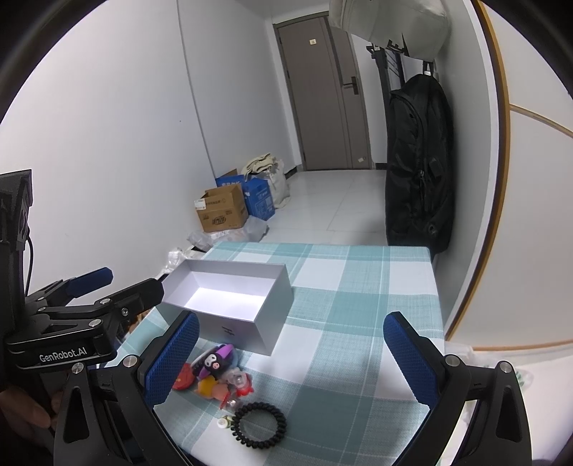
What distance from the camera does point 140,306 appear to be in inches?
4.30

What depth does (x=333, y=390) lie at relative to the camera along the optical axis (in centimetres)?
18.2

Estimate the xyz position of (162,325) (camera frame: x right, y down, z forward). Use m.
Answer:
(-0.209, 0.123, 0.293)

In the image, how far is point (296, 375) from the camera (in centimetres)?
20.6

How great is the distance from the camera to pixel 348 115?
202.2cm

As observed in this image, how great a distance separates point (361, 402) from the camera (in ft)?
0.537

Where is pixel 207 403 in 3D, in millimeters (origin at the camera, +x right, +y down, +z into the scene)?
(-92, 168, 183)

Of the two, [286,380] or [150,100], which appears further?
[150,100]

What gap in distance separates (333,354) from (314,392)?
49 mm

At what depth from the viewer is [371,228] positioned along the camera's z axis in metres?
1.243

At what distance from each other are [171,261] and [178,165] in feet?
1.830

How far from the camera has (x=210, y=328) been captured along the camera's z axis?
0.783 feet

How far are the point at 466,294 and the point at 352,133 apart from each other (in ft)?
7.463

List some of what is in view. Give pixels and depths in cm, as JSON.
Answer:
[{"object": "wall", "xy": [473, 179], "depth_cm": 27.3}]

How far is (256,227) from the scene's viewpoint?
4.311ft

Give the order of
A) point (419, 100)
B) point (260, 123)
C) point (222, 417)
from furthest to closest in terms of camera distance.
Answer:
1. point (260, 123)
2. point (419, 100)
3. point (222, 417)

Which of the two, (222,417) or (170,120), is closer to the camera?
(222,417)

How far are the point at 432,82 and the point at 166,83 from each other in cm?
133.4
